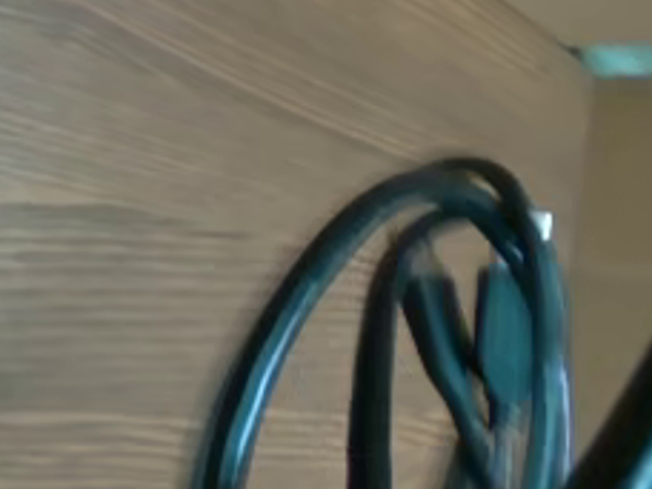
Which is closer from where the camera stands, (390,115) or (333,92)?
(333,92)

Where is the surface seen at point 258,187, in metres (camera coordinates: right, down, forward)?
(-0.044, -0.037, 0.634)

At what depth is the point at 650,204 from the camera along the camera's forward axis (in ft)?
3.160

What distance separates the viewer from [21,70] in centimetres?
49.8

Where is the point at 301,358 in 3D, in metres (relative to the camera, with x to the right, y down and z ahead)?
(-0.017, 0.084, 0.678)

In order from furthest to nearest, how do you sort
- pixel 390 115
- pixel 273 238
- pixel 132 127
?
pixel 390 115 → pixel 273 238 → pixel 132 127

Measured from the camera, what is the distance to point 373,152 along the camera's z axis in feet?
2.384

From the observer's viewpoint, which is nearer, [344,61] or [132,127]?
[132,127]

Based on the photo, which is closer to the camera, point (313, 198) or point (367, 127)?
point (313, 198)

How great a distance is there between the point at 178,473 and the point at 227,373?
2.84 inches

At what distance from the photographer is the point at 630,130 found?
3.246 feet

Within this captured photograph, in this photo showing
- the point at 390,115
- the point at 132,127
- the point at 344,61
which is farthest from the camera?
the point at 390,115

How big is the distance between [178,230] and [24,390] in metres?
0.136

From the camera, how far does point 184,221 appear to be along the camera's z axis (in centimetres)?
58.5

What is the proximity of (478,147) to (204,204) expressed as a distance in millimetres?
334

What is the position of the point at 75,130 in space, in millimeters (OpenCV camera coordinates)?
(-134, -61, 523)

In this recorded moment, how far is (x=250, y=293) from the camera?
0.633m

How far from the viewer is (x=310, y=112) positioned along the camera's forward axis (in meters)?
0.668

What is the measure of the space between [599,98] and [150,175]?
0.620 m

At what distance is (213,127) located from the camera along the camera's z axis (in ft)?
1.968

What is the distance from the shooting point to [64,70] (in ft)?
1.697

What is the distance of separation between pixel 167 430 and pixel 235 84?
0.735 ft

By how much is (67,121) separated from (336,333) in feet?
0.889
